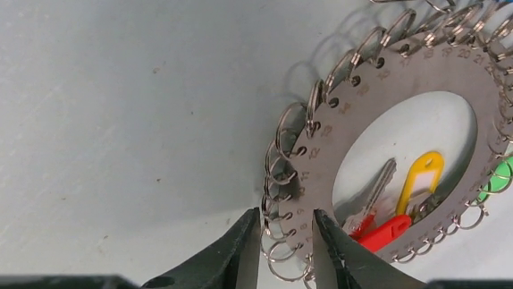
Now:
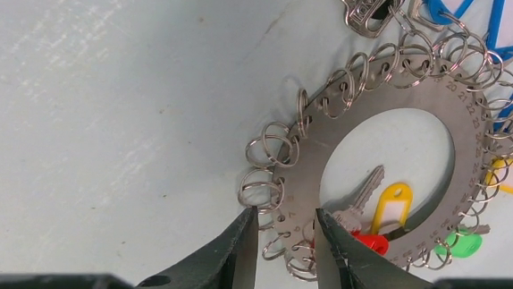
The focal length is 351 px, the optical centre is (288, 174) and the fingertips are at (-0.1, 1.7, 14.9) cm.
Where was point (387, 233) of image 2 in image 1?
[416, 207]
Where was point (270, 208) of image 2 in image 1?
[283, 198]
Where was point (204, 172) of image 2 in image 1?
[209, 150]
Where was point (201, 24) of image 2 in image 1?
out of view
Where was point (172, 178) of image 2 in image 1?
[169, 158]
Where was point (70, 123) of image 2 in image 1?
[22, 85]
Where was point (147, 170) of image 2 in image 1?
[135, 149]
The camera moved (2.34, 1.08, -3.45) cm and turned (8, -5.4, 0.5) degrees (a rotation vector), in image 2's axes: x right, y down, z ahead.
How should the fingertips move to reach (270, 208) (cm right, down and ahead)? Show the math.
Same point in image 1: (283, 198)
Lens distortion: small
With the camera's turn undone = (283, 198) rotated by (-8, 5.4, -0.5) degrees = (317, 248)
Disparity in x = 317 - 270 = 47 px
Pixels from centre = 317 - 288 = 29 px
Depth = (focal length · move right - pixels from centre · move ahead) / disparity = (351 · 2.34 - 29 · (-3.45)) / 47 = (821.34 - (-100.05)) / 47 = 921.39 / 47 = 19.6 cm
Right of the camera = (x - centre x) · depth / focal length = (270 - 288) · 19.6 / 351 = -1.0 cm
Down from the camera = (y - centre y) · depth / focal length = (208 - 174) · 19.6 / 351 = 1.9 cm
Offset = (right, down, depth) - fingertips = (-1.0, 1.9, 19.6) - (-0.1, 1.7, 14.9) = (-0.9, 0.2, 4.7) cm
Between the fingers? no
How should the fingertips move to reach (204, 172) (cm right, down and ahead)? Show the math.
Same point in image 1: (209, 150)
Lens distortion: small
With the camera's turn undone = (209, 150) rotated by (-8, 5.4, -0.5) degrees = (243, 200)
Disparity in x = 243 - 204 = 39 px
Pixels from centre = 243 - 288 = -45 px
Depth = (focal length · move right - pixels from centre · move ahead) / disparity = (351 · 2.34 - (-45) · (-3.45)) / 39 = (821.34 - 155.25) / 39 = 666.09 / 39 = 17.1 cm
Right of the camera = (x - centre x) · depth / focal length = (204 - 288) · 17.1 / 351 = -4.1 cm
Down from the camera = (y - centre y) · depth / focal length = (172 - 174) · 17.1 / 351 = -0.1 cm
Offset = (right, down, depth) - fingertips = (-4.1, -0.1, 17.1) - (-0.1, 1.7, 14.9) = (-4.0, -1.8, 2.2) cm
Between the fingers? no
